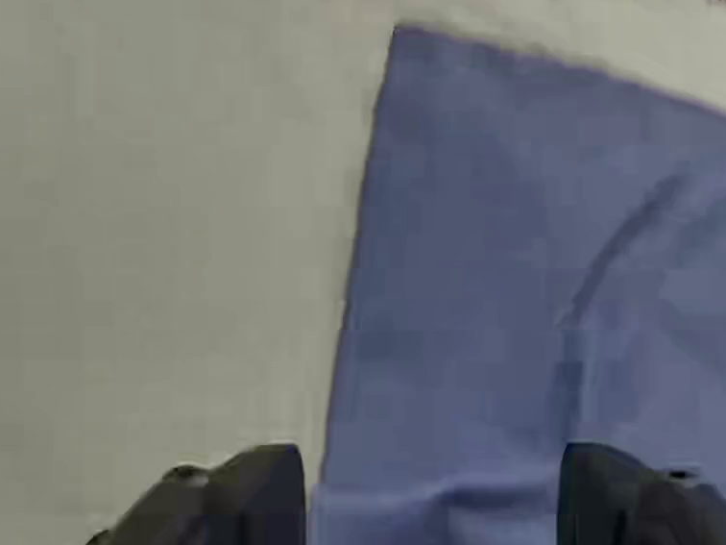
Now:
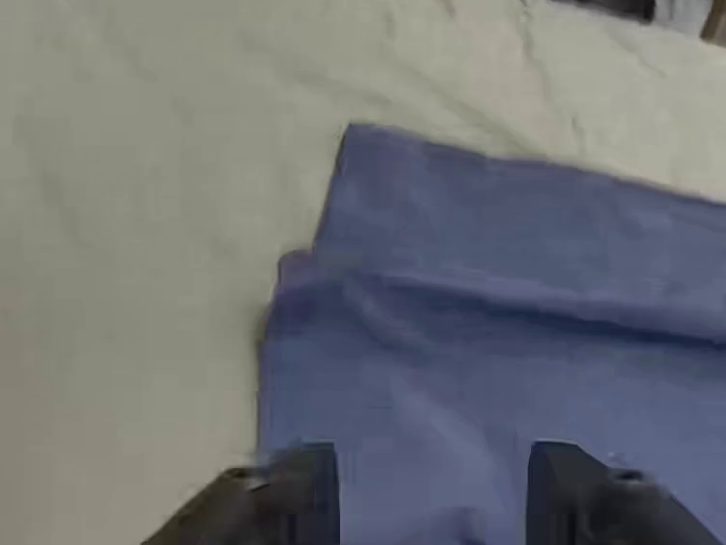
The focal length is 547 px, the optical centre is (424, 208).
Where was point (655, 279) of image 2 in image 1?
[670, 166]
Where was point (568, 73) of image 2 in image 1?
[586, 10]
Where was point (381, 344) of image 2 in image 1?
[436, 186]
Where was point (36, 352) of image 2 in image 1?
[118, 185]
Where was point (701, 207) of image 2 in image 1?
[709, 121]
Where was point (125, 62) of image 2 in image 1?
out of view
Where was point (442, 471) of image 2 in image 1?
[494, 285]
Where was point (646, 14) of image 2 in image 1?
out of view
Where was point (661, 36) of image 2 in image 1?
out of view
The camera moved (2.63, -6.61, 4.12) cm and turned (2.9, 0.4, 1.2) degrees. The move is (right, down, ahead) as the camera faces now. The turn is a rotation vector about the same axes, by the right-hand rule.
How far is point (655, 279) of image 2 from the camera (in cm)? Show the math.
Match in image 1: (670, 166)
Lens distortion: too large to triangulate
Depth by eye ≈ 35.9 cm
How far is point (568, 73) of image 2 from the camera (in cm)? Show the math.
Match in image 1: (586, 10)
Lens distortion: too large to triangulate
Depth by eye ≈ 64.8 cm
